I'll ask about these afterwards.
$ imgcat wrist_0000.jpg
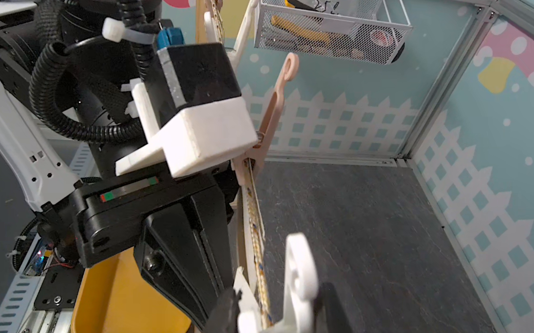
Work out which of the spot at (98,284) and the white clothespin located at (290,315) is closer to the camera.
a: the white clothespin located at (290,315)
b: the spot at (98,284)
a
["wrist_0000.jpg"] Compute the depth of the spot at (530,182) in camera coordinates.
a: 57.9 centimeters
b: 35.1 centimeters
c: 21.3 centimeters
a
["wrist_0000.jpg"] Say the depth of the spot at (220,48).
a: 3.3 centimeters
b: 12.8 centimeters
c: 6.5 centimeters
b
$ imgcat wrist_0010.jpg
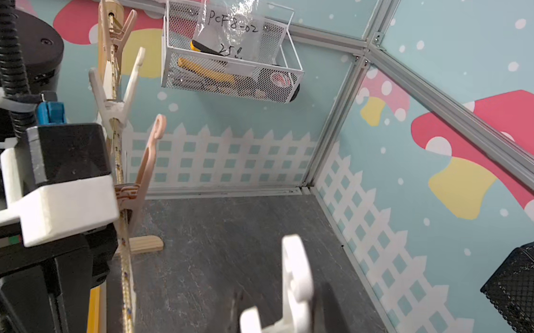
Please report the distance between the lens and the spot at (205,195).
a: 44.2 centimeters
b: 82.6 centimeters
b
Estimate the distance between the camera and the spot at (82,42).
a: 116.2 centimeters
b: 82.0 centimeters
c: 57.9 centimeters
c
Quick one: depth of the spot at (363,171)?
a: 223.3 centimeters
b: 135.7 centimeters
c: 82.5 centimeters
c
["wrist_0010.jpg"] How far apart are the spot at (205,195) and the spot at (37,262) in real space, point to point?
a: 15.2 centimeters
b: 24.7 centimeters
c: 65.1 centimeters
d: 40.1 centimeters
c
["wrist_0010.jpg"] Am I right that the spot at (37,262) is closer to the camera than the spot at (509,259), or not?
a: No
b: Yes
b
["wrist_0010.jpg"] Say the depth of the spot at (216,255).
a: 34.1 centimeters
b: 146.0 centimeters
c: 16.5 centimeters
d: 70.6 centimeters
d
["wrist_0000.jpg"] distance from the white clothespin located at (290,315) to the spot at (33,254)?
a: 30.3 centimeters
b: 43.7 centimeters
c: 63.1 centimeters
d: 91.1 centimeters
c
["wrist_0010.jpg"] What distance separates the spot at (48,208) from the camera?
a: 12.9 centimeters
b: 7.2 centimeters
a
